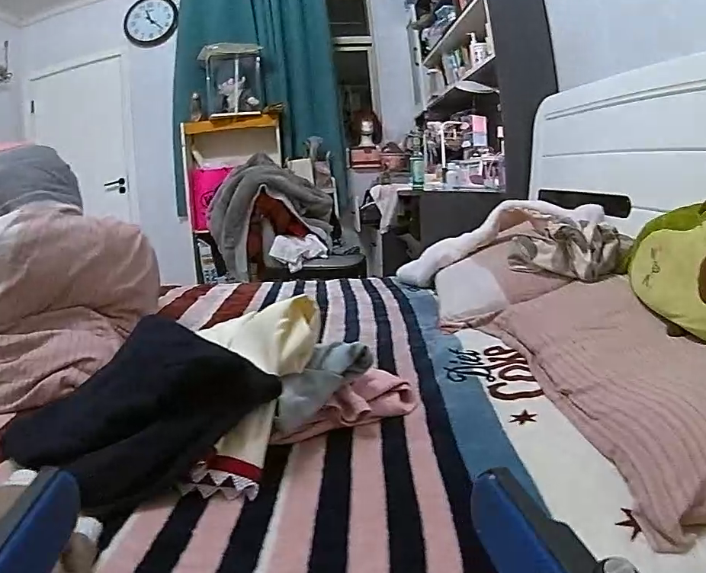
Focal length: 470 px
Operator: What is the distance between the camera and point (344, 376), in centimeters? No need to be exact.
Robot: Roughly 57 cm
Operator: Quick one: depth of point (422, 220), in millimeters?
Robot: Roughly 1629 mm
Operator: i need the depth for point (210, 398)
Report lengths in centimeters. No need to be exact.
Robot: Roughly 44 cm
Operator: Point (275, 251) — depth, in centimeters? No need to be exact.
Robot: Roughly 214 cm
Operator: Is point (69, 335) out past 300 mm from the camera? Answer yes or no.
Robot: Yes
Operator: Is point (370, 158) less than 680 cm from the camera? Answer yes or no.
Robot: Yes
